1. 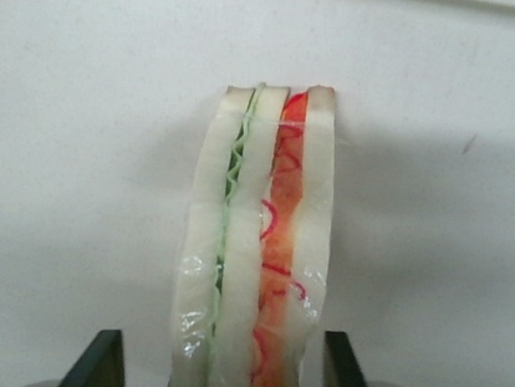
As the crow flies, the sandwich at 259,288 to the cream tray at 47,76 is 13 cm.
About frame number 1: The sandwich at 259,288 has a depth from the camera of 15 cm.
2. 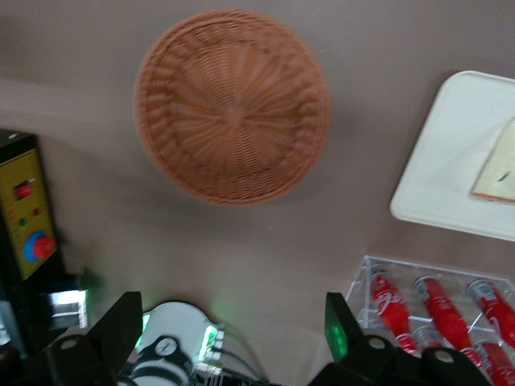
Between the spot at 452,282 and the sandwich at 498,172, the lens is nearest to the sandwich at 498,172.
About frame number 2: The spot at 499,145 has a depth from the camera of 51 cm.
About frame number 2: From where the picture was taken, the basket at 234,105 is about 51 cm away.
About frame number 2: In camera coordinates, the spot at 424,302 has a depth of 62 cm.
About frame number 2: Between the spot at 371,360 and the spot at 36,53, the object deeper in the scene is the spot at 36,53.
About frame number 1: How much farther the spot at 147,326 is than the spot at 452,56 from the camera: 4 cm.
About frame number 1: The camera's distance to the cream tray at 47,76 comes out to 21 cm.
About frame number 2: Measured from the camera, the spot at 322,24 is 45 cm away.
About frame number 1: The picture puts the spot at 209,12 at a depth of 20 cm.
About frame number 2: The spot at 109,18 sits 47 cm from the camera.
